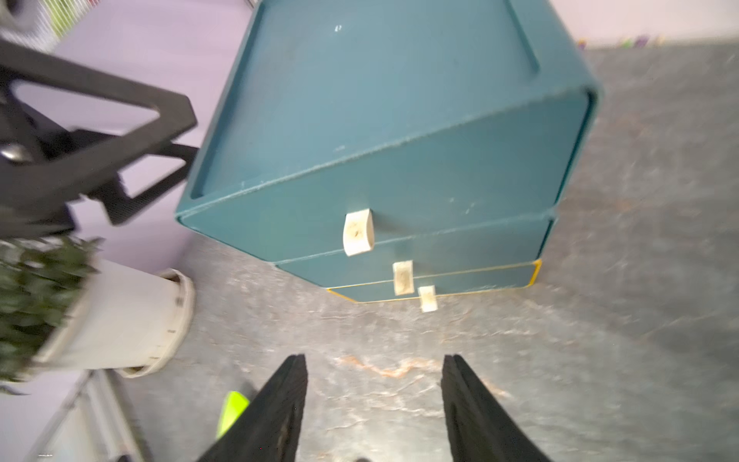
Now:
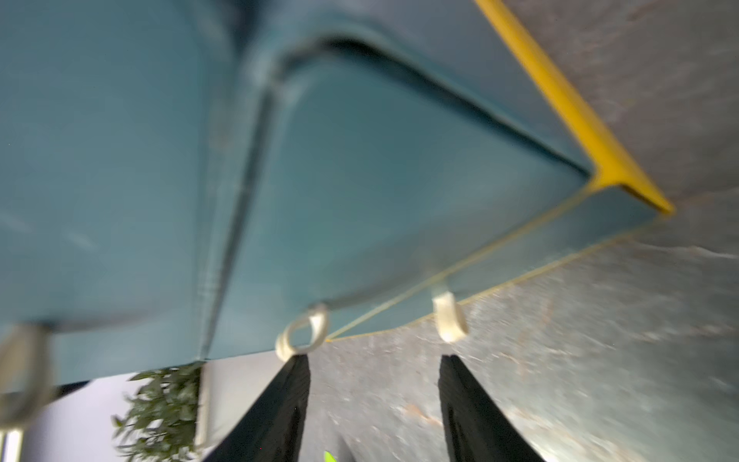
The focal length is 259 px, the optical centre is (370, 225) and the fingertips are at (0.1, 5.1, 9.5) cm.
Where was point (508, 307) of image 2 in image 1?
[446, 306]
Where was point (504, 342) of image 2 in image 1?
[437, 324]
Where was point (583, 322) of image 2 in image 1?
[481, 322]
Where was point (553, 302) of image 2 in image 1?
[470, 309]
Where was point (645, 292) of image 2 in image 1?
[510, 314]
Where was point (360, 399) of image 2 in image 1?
[289, 350]
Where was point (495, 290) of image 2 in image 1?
[442, 296]
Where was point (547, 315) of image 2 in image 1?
[466, 315]
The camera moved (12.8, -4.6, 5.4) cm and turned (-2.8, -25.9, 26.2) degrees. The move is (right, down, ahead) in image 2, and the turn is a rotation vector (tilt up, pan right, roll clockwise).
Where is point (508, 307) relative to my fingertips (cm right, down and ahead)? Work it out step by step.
In image 1: (446, 306)
Lens distortion: small
Corrected for the turn = (446, 306) rotated by (2.8, 25.9, -26.2) degrees = (638, 230)
Parallax in x = 638 − 508 = 130 px
Pixels from centre = 638 − 370 = 268 px
Depth = (focal length × move right − pixels from centre × move ahead) ÷ parallax = (259 × 12.8 − 268 × 5.4) ÷ 130 = (3315.2 − 1447.2) ÷ 130 = 1868 ÷ 130 = 14.4 cm
Right of the camera ≈ 7.7 cm
Down from the camera ≈ 4.3 cm
From the fingertips = (right, down, depth) − fingertips = (7.7, 4.3, 14.4) − (0.1, 5.1, 9.5) = (7.6, -0.8, 4.9) cm
Between the fingers? no
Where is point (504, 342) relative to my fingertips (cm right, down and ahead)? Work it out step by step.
In image 1: (437, 324)
Lens distortion: small
Corrected for the turn = (437, 324) rotated by (2.8, 25.9, -26.2) degrees = (635, 255)
Parallax in x = 635 − 504 = 131 px
Pixels from centre = 635 − 370 = 265 px
Depth = (focal length × move right − pixels from centre × move ahead) ÷ parallax = (259 × 12.8 − 265 × 5.4) ÷ 131 = (3315.2 − 1431) ÷ 131 = 1884.2 ÷ 131 = 14.4 cm
Right of the camera ≈ 7.4 cm
Down from the camera ≈ 6.1 cm
From the fingertips = (right, down, depth) − fingertips = (7.4, 6.1, 14.4) − (0.1, 5.1, 9.5) = (7.3, 1.0, 4.9) cm
Between the fingers? no
